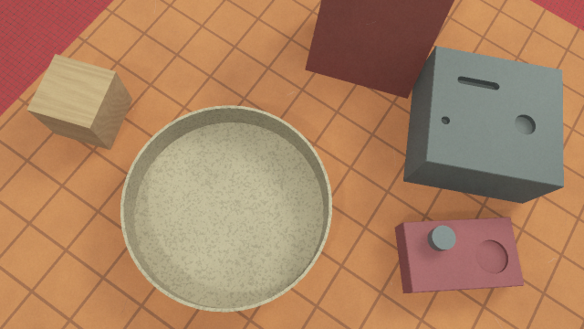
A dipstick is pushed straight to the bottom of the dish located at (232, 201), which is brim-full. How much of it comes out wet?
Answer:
Approx. 2.6 cm.
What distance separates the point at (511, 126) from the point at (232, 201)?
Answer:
Approx. 20.5 cm.
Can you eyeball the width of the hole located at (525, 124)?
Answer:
Approx. 1.5 cm.
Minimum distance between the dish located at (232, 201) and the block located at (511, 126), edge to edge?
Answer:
Approx. 6.3 cm.
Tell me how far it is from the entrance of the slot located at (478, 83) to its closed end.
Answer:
Approx. 0.6 cm.
